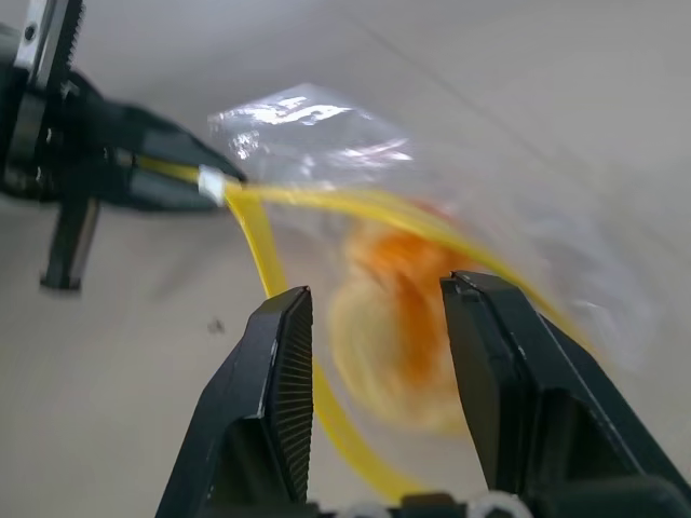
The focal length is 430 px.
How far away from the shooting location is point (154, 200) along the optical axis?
18.8cm

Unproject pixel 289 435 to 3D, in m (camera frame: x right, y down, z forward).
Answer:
(-0.008, 0.029, 0.068)

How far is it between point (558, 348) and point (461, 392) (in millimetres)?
23

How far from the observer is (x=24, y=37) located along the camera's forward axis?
165mm

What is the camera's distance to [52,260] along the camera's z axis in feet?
0.64

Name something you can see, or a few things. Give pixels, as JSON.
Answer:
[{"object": "round orange snack", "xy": [393, 313]}, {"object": "see-through plastic bag", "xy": [324, 130]}]

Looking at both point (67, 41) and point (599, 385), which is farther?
point (67, 41)

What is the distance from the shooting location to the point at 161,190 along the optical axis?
186mm

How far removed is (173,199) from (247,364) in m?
0.14

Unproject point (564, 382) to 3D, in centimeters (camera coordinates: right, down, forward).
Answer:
(3.2, 1.9, 6.2)

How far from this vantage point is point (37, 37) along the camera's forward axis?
0.16 m

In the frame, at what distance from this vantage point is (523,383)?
63 millimetres

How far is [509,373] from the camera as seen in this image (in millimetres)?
64

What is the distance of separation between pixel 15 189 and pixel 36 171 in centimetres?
1.3

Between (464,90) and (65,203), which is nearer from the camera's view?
(65,203)

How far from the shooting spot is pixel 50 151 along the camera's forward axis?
7.09 inches

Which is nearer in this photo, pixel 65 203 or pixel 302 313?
pixel 302 313

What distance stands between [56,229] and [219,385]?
17.2cm
